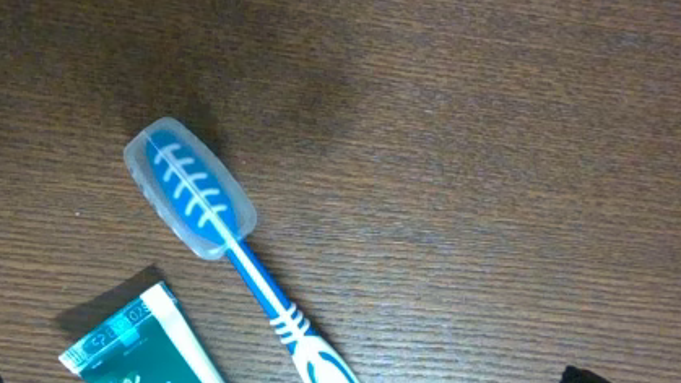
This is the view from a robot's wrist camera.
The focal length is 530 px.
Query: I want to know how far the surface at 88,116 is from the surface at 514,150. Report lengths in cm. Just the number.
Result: 12.4
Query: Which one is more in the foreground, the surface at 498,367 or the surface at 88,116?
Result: surface at 88,116
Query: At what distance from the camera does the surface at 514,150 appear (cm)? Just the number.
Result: 16.7
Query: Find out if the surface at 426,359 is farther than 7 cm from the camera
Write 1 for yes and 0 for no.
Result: 1
